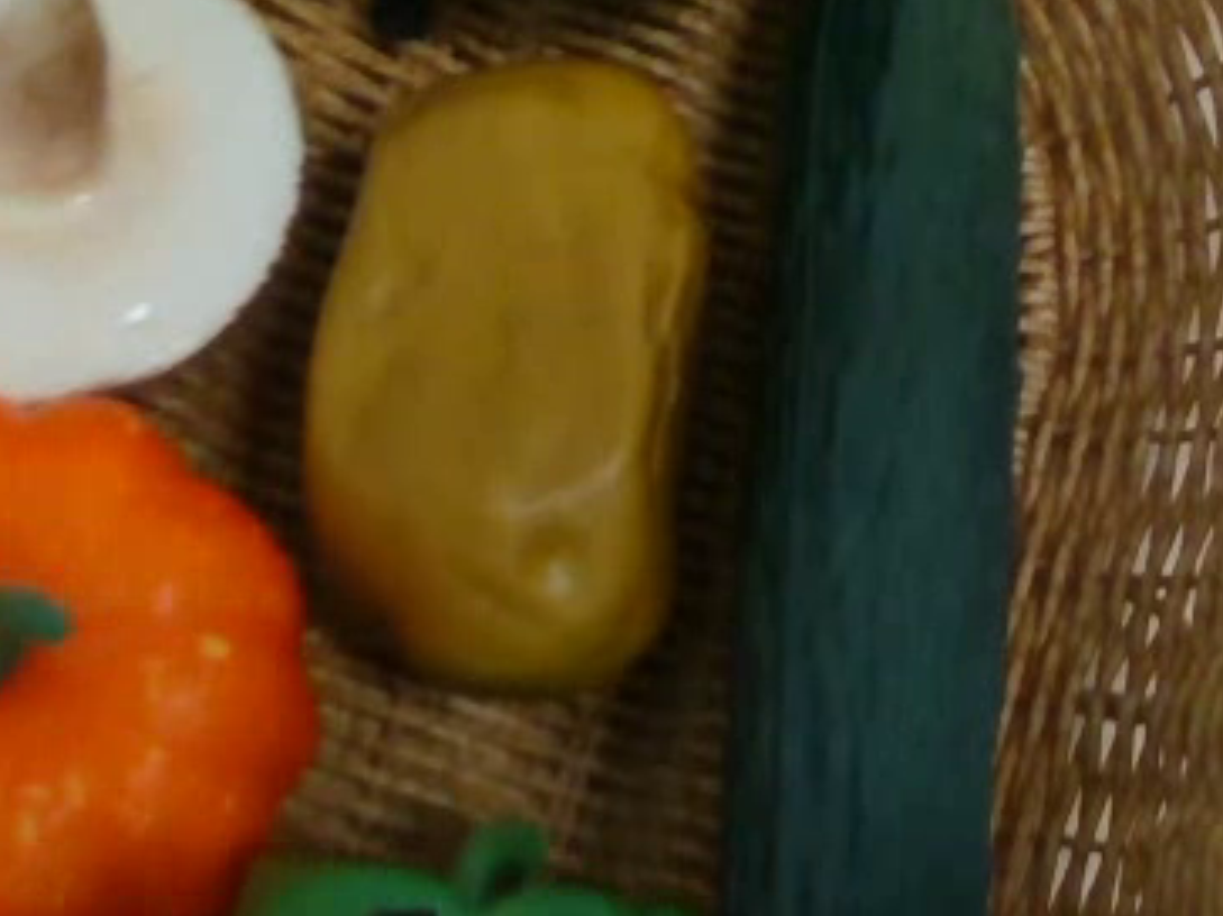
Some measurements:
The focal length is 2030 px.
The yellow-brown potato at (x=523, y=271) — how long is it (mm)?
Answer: 89 mm
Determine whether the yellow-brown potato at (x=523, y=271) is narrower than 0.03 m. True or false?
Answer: false
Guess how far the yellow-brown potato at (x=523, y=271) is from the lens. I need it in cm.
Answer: 28.1 cm
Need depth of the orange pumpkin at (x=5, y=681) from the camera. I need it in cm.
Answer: 26.3 cm
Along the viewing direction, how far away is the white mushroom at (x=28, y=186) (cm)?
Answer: 29.2 cm
